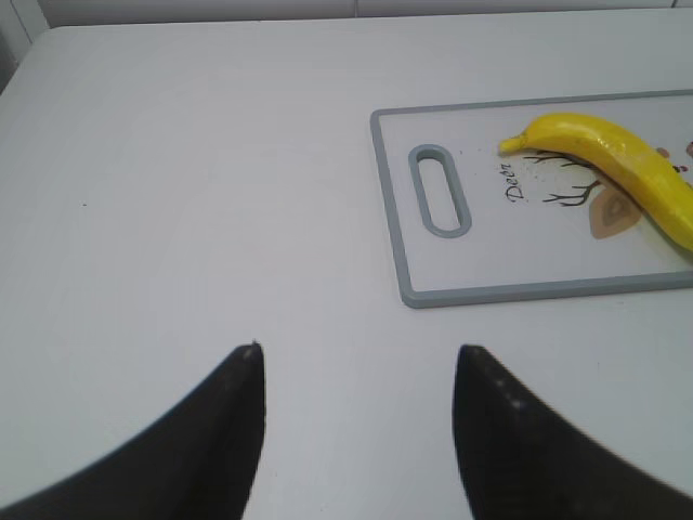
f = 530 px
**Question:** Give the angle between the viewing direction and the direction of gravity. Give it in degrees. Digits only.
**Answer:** 37

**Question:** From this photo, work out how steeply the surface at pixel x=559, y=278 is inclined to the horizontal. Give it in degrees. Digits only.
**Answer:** 3

